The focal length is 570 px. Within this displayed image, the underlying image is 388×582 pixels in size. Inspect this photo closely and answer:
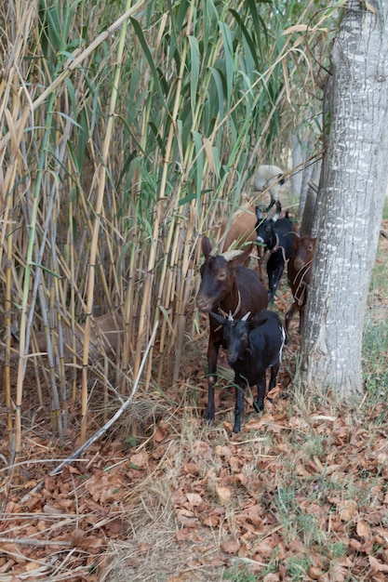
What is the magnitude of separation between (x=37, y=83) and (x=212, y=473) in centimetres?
195

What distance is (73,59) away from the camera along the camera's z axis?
87.7 inches

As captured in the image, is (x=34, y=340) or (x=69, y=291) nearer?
(x=34, y=340)

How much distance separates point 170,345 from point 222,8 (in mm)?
1827

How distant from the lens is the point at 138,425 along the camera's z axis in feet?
10.6

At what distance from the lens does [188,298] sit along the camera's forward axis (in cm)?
341

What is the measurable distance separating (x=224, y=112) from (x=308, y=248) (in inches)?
60.6

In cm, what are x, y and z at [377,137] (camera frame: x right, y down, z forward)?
(91, -77, 283)

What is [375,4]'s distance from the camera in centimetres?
268

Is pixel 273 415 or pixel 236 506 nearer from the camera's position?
pixel 236 506

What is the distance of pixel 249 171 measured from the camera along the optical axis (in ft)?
12.8

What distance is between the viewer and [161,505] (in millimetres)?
2578

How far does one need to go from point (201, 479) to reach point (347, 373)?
99 cm

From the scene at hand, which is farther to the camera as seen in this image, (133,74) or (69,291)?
(69,291)

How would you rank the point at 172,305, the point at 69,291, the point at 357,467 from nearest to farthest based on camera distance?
the point at 357,467 → the point at 172,305 → the point at 69,291

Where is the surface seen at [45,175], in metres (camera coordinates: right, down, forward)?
(-0.74, -0.57, 2.81)

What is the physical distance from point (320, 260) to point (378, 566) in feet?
4.92

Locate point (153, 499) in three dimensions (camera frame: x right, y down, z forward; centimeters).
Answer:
(-18, 96, 262)

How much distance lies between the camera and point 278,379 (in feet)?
11.5

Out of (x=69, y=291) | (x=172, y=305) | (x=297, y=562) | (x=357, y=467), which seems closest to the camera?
(x=297, y=562)

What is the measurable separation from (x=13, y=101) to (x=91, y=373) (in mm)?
1946

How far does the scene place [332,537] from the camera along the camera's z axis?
229 centimetres

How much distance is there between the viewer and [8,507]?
9.27 ft
